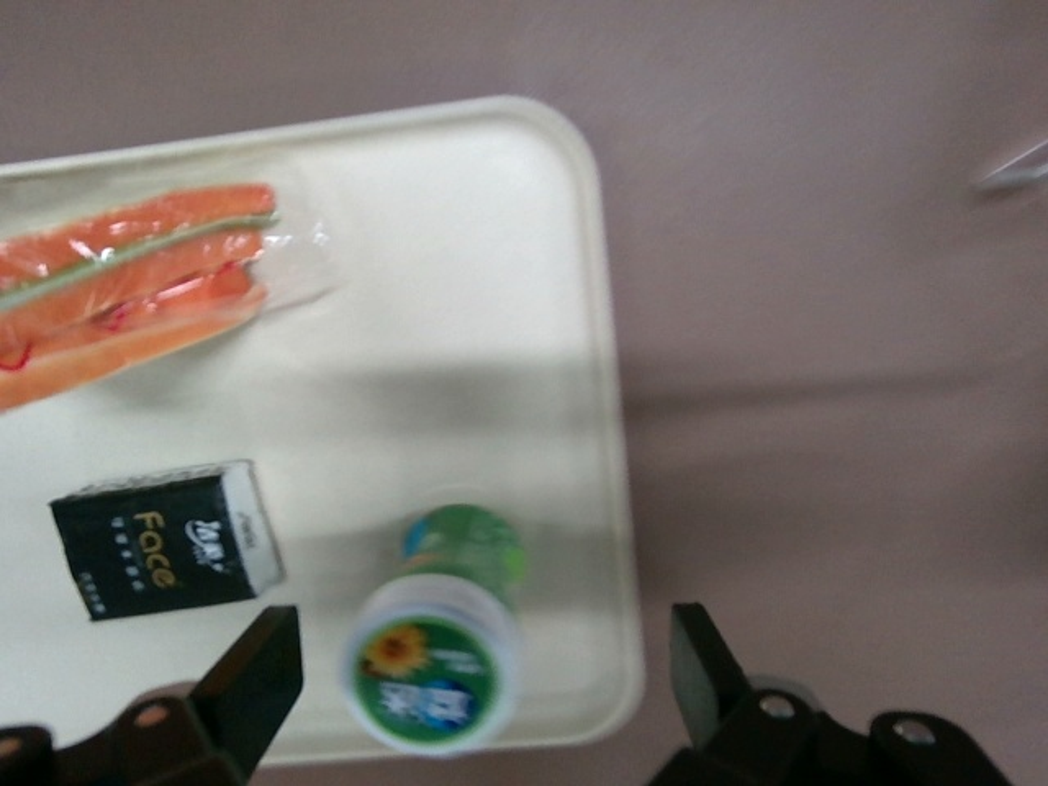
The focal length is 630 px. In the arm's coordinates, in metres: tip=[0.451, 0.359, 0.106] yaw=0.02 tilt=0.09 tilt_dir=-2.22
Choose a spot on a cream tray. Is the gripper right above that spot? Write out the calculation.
Cream tray: at (492, 246)
Spot straight below the gripper: (524, 468)
Gap right in the picture: about -0.010 m
Gap up in the picture: about 0.090 m
Picture right, in the arm's axes = (cos(yaw), sin(yaw)) = (cos(0.02), sin(0.02)) = (1.000, 0.020)
Picture up, in the arm's axes = (-sin(yaw), cos(yaw)) = (-0.020, 1.000)
Move = gap right * picture right + gap up * picture up = -0.010 * (1.000, 0.020) + 0.090 * (-0.020, 1.000) = (-0.012, 0.090) m
New position = tip + move = (0.451, 0.359) + (-0.012, 0.090) = (0.439, 0.449) m
Length of the move = sqrt((-0.012)^2 + 0.090^2) = 0.091 m
Lined up (within 0.02 m)? 0.091 >= 0.02, so no
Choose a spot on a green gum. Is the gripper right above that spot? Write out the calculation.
Green gum: at (439, 645)
Spot straight below the gripper: (524, 468)
Gap right in the picture: about -0.018 m
Gap up in the picture: about -0.023 m
Picture right, in the arm's axes = (cos(yaw), sin(yaw)) = (cos(0.02), sin(0.02)) = (1.000, 0.020)
Picture up, in the arm's axes = (-sin(yaw), cos(yaw)) = (-0.020, 1.000)
Move = gap right * picture right + gap up * picture up = -0.018 * (1.000, 0.020) + (-0.023) * (-0.020, 1.000) = (-0.018, -0.023) m
New position = tip + move = (0.451, 0.359) + (-0.018, -0.023) = (0.433, 0.336) m
Length of the move = sqrt((-0.018)^2 + (-0.023)^2) = 0.029 m
Lined up (within 0.02 m)? 0.029 >= 0.02, so no
